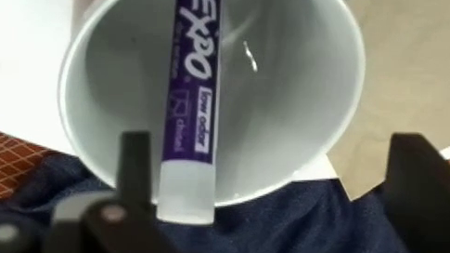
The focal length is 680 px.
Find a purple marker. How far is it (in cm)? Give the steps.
Position in the image: (189, 115)
Edges: (168, 91), (217, 93)
Size in pixels = sqrt((217 - 168)^2 + (93 - 91)^2) = 49 px
Actual size ≈ 1.6 cm
Distance = focal length * actual size / size in pixels = 680 * 1.6 / 49 = 22.2 cm
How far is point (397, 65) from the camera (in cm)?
31.3
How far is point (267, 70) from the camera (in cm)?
24.6
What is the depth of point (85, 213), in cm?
12.4
